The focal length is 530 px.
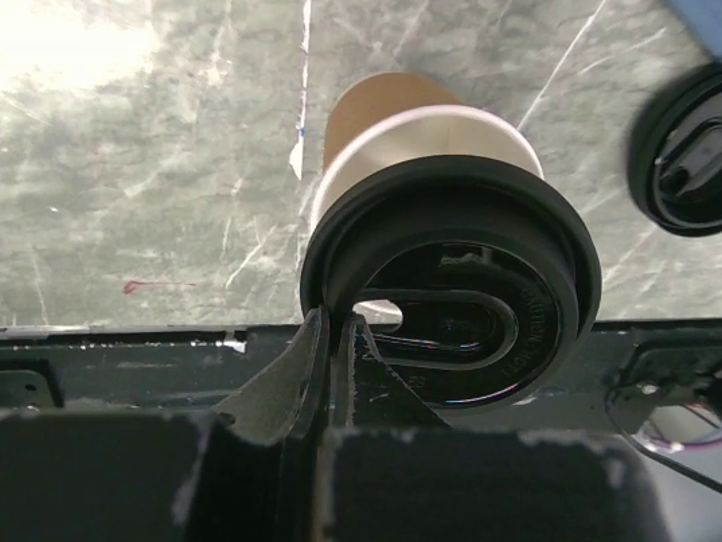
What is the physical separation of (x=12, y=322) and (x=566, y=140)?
33.4 cm

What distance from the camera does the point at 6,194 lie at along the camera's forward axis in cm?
26.0

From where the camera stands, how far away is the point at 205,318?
326 mm

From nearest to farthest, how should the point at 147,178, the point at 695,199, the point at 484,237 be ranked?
the point at 484,237
the point at 147,178
the point at 695,199

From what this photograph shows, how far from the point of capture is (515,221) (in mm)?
135

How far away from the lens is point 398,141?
6.75 inches

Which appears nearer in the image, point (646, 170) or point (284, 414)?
point (284, 414)

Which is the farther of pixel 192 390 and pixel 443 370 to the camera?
pixel 192 390

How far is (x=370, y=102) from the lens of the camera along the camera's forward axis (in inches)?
8.36

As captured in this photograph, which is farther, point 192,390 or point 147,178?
point 192,390

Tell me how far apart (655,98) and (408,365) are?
221mm

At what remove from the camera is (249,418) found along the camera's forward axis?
7.6 centimetres

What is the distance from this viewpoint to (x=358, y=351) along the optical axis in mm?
111

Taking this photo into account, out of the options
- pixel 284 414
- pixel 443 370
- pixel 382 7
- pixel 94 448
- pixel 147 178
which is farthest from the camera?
pixel 147 178

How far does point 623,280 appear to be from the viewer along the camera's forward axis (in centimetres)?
35.7

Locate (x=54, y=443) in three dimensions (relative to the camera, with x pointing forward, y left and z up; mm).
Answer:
(33, 19, -11)

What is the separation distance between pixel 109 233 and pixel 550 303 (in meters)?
0.233

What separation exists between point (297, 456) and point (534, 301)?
0.107 meters

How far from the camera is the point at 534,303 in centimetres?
14.7

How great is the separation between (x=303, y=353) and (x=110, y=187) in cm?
20.3

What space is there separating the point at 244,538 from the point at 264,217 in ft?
0.816

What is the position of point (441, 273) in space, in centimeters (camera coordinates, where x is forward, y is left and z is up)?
(14.2, -2.2, -0.1)

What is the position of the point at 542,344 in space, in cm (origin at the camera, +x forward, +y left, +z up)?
(15.6, -5.4, -2.2)
